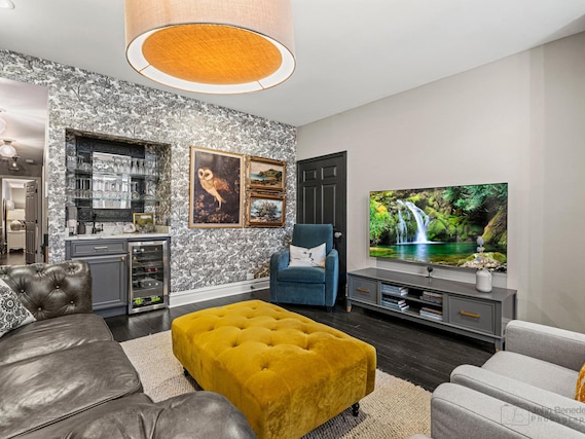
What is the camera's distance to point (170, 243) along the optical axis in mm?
3748

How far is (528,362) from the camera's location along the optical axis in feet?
4.89

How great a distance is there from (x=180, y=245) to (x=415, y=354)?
303 centimetres

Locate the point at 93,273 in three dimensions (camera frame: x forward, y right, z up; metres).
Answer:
(3.16, -2.20, -0.60)

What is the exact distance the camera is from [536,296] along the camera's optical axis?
9.14 ft

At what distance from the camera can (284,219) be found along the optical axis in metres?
5.12

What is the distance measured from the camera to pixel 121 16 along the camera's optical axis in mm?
2371

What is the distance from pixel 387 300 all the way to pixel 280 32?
297cm

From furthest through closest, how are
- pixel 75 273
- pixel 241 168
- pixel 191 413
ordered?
pixel 241 168, pixel 75 273, pixel 191 413

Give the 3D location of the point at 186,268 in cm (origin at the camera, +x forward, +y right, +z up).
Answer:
(395, -145, -67)

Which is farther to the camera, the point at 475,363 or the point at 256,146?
the point at 256,146

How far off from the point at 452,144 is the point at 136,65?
10.5ft

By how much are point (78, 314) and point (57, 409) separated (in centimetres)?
119

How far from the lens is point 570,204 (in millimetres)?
2616

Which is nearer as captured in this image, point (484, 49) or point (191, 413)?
point (191, 413)

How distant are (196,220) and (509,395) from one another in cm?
373

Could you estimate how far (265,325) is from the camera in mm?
1925

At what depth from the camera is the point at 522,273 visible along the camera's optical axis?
2853 millimetres

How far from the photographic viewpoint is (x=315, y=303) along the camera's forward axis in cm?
369

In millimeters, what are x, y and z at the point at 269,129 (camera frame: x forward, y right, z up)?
(4891, -385, 1517)

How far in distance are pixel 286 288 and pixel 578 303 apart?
282 centimetres

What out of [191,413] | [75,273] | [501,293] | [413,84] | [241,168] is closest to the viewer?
[191,413]

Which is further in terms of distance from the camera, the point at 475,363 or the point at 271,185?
the point at 271,185
